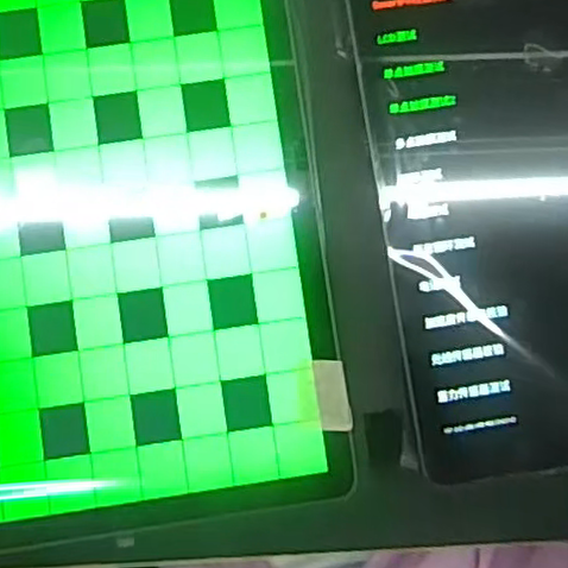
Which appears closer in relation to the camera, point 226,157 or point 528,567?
point 226,157

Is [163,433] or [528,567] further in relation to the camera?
[528,567]

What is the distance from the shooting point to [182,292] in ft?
0.928

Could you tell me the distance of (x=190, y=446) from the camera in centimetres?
28.5

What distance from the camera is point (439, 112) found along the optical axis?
0.282 metres

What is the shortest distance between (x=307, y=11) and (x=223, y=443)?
0.163m

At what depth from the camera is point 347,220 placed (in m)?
0.286

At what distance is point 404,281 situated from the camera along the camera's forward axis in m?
0.284

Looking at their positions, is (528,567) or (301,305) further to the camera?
(528,567)

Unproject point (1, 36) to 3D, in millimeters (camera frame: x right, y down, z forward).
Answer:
(-105, -92, 277)

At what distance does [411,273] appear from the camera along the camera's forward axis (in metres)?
0.284

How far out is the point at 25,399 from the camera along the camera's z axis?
0.931ft

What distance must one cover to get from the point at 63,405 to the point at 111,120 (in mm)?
104

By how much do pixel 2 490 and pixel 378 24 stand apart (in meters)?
0.217

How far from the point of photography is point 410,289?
0.284 m

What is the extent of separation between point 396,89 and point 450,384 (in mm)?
110

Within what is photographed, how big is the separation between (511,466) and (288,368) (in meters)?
0.089

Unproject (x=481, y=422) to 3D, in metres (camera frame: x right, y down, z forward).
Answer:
(0.072, 0.049, 0.288)

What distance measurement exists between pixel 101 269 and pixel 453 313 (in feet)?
0.424

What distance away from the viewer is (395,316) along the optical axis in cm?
28.5

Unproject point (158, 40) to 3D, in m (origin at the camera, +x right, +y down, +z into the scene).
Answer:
(-0.047, -0.090, 0.277)
